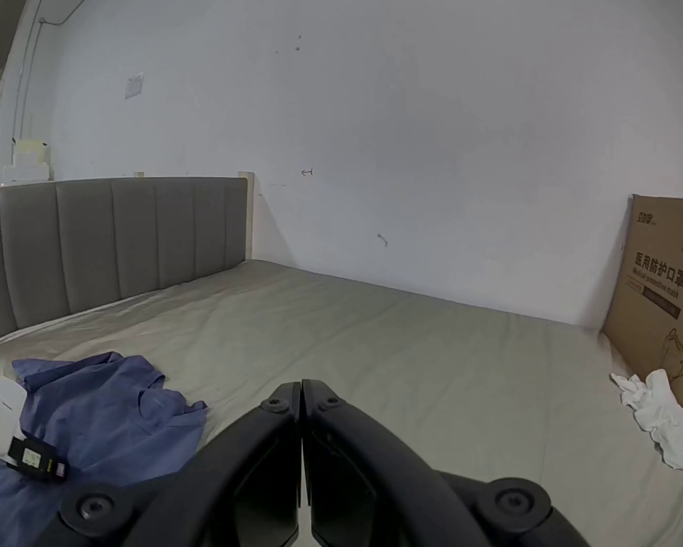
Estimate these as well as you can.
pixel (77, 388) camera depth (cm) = 34
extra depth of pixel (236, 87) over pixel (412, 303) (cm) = 19
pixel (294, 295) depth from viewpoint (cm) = 92
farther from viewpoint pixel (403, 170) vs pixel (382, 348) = pixel (403, 170)
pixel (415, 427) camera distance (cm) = 43
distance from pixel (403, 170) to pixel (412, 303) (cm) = 46
